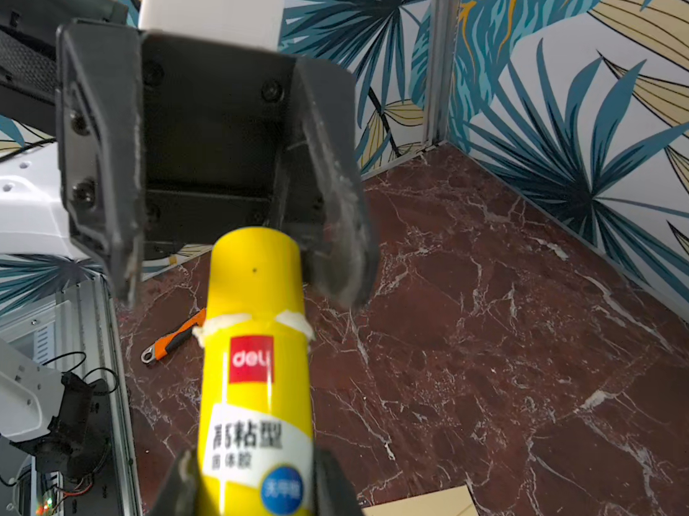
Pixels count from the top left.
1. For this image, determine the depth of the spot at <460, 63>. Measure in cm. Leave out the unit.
78.9
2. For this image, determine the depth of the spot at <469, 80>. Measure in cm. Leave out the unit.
79.0
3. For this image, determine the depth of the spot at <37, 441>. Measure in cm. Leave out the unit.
39.6
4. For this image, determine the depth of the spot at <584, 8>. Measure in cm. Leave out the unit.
57.9
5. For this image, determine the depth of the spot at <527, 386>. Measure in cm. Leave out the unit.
58.3
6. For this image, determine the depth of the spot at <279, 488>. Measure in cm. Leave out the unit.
7.8
